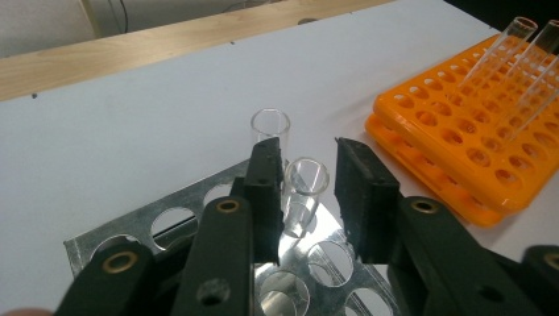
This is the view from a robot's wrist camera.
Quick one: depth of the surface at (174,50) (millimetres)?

348

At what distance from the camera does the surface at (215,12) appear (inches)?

66.1

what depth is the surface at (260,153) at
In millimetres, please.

96

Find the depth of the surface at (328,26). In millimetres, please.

387

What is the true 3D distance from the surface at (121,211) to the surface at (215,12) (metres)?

1.752

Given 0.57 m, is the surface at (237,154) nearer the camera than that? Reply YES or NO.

YES

